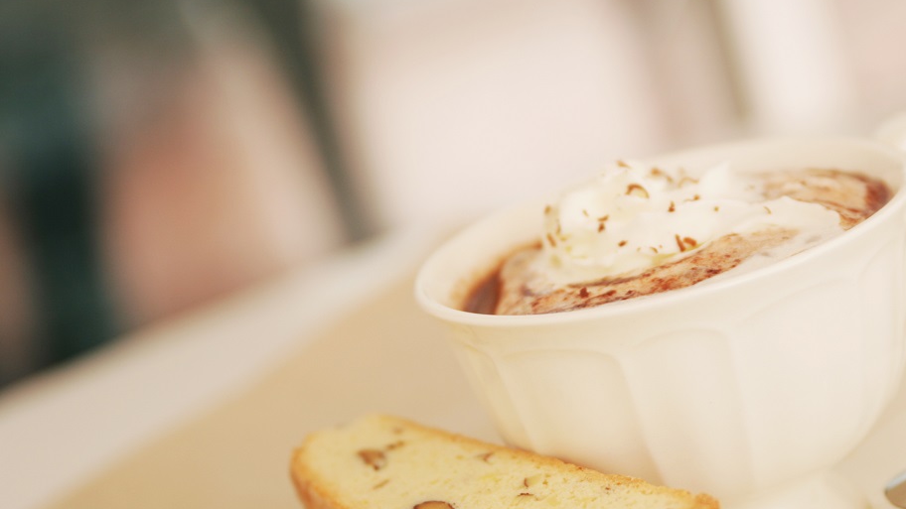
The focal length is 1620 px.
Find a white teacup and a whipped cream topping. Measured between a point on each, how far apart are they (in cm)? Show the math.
White teacup: at (731, 352), depth ≈ 30.0 cm
Whipped cream topping: at (663, 220), depth ≈ 32.5 cm
Gap across the image ≈ 2.9 cm
Depth gap = 32.5 − 30.0 = 2.5 cm
Straight-line distance = √(gap across the image² + depth gap²) = √(2.9² + 2.5²) = 3.8 cm
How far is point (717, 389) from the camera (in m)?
0.305
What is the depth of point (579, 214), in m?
0.334
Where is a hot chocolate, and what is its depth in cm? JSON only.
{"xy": [670, 234], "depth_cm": 32.2}
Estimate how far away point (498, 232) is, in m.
0.380
